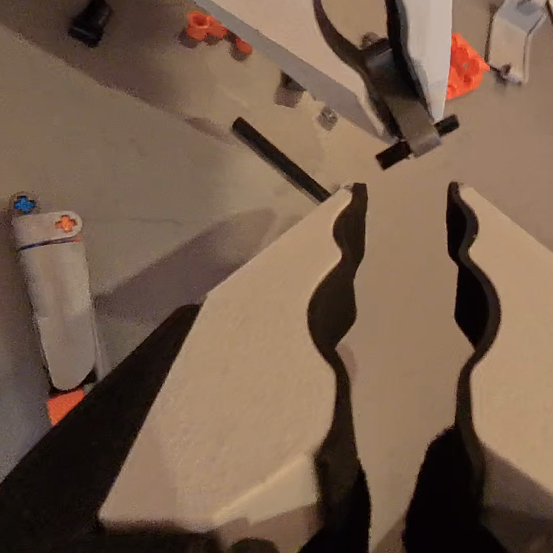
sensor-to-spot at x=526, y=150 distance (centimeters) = 26
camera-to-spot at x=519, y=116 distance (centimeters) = 26
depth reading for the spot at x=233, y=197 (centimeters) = 21
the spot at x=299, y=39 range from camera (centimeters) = 13
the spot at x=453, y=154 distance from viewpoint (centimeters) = 24
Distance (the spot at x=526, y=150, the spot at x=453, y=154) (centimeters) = 4
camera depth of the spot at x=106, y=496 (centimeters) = 7
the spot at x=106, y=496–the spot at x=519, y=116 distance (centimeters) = 26
